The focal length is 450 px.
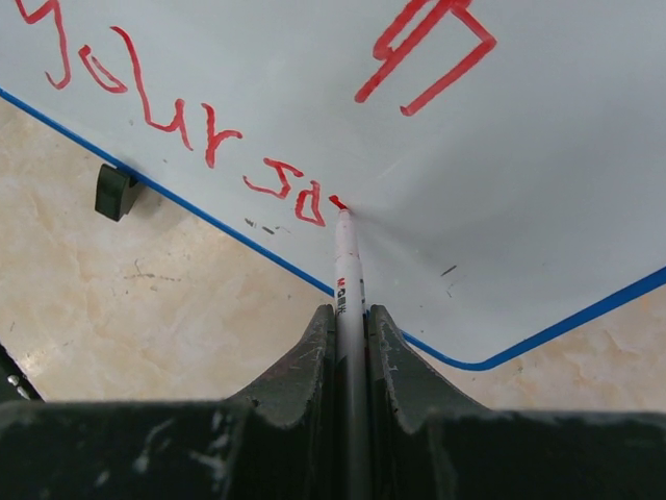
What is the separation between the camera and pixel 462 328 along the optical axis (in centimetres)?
20.8

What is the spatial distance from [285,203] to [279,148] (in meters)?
0.030

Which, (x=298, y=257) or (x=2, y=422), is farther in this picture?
(x=298, y=257)

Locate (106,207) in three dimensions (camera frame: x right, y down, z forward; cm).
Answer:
(-11.4, -2.1, 23.6)

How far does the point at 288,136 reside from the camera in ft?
0.555

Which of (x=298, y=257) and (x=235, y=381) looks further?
(x=235, y=381)

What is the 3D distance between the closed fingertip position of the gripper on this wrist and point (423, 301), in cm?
6.7

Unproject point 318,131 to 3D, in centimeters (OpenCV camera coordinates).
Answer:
(-0.5, -4.2, 16.0)

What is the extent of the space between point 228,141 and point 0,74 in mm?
126

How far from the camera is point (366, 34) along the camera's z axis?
12.6 cm

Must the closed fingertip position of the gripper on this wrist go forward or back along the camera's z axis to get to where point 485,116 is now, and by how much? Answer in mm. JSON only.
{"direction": "back", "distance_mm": 22}

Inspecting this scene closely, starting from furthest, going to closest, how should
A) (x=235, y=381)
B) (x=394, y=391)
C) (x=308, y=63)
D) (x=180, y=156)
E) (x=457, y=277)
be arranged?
(x=235, y=381), (x=180, y=156), (x=457, y=277), (x=308, y=63), (x=394, y=391)

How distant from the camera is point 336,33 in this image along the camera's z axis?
13.0 centimetres

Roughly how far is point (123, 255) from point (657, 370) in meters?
0.326

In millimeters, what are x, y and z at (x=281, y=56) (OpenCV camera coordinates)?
(-16, -61, 145)

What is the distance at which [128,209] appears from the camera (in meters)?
0.249

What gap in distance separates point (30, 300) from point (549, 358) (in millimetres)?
307

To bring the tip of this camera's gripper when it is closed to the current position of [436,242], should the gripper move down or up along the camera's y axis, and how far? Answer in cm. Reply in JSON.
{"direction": "up", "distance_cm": 2.5}

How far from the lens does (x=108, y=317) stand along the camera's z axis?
27.1 cm

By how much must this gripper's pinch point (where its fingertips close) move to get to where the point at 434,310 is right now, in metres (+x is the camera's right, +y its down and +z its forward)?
(0.039, 0.007, 0.059)

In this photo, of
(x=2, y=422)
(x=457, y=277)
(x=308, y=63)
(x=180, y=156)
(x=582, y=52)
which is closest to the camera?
(x=2, y=422)

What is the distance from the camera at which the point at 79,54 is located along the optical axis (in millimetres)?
190

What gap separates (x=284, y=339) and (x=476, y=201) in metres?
0.155

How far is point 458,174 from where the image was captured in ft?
0.477

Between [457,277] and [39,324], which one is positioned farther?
[39,324]

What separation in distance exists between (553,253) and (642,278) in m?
0.029

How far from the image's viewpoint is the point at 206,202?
0.748 feet
